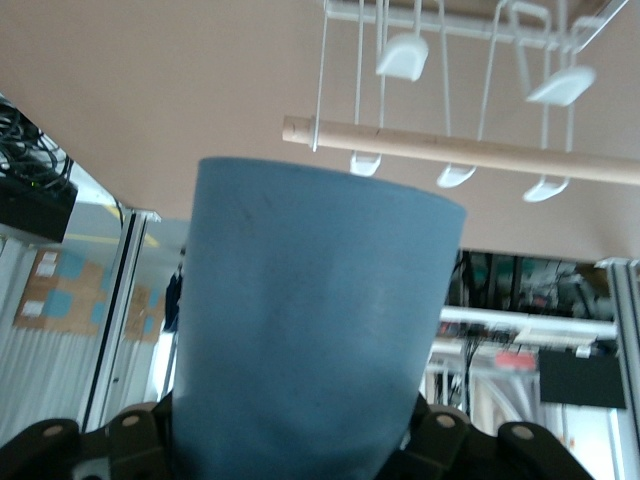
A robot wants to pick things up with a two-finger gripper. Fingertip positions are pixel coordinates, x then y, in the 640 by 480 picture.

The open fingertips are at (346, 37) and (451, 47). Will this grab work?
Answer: Yes

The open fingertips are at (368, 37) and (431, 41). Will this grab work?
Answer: Yes

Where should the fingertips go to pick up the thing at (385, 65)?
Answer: [[363, 26], [443, 28]]

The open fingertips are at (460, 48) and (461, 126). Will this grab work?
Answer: No

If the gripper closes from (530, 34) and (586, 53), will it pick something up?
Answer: Yes

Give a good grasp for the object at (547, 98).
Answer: [[499, 60], [614, 22]]

